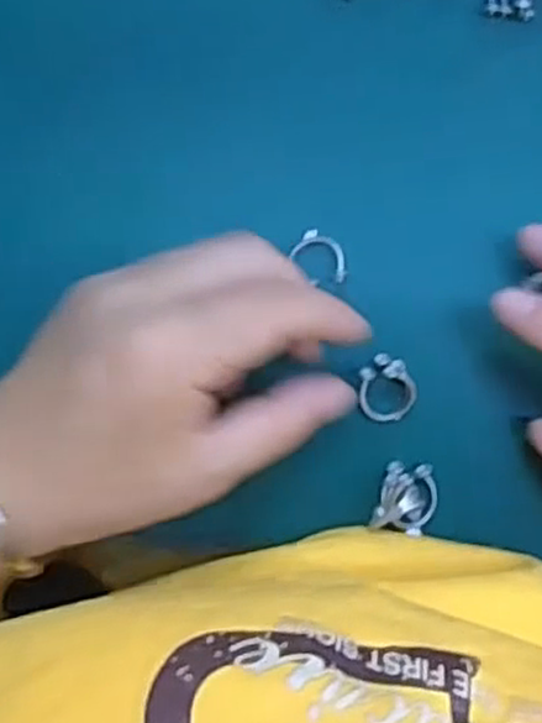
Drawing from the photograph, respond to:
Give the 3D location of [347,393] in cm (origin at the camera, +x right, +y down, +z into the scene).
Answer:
(2.6, 1.0, 27.7)

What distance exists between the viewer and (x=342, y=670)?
20.0cm

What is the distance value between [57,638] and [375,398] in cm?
14.7

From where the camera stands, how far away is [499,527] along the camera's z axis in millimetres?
307

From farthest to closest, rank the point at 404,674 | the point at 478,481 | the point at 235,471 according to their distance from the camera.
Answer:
1. the point at 478,481
2. the point at 235,471
3. the point at 404,674

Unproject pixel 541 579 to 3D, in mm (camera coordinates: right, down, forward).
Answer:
(91, 72, 277)

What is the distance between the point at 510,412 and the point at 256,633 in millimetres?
152

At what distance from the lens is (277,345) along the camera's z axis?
0.823 ft

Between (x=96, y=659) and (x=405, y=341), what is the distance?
0.567ft

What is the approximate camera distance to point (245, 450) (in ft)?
0.861

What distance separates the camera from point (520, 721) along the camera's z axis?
20.6cm

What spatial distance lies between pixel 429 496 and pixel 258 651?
0.417 ft

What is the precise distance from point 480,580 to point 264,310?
0.110 metres

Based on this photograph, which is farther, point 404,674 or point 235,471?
point 235,471

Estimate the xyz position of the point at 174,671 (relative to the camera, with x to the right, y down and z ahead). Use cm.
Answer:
(-1.9, 6.4, 18.5)

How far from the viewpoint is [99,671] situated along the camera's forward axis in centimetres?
18.3

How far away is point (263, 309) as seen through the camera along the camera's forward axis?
24.9 cm

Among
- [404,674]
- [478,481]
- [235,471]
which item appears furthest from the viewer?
[478,481]

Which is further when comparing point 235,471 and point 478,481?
point 478,481

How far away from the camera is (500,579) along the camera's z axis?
0.881 feet

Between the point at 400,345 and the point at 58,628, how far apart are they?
0.167 m

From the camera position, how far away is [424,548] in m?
0.293
